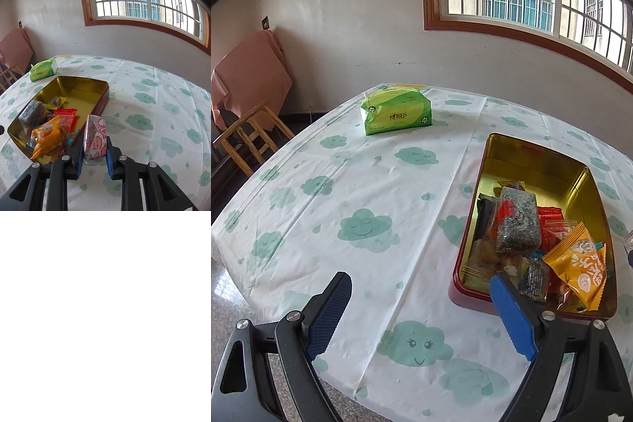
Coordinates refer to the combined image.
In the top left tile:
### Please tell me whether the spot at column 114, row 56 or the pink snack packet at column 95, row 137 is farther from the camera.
The spot at column 114, row 56.

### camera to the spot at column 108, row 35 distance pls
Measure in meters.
About 0.967 m.

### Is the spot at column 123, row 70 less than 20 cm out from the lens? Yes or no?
No.

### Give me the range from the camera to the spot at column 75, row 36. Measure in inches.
About 43.5 in.

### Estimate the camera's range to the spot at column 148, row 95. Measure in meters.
About 0.291 m.

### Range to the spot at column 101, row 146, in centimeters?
About 9.3 cm.

